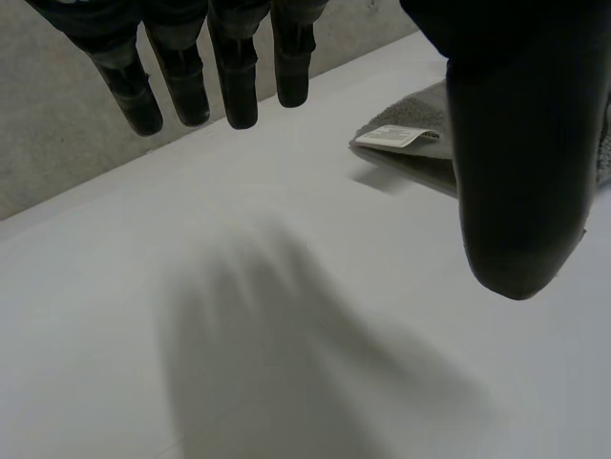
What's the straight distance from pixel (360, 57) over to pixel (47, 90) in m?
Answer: about 0.518 m
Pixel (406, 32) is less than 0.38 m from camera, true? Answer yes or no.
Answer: no
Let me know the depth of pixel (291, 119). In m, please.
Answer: about 0.543 m
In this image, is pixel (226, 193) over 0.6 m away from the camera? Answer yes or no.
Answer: no
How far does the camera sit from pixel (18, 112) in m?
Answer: about 0.518 m
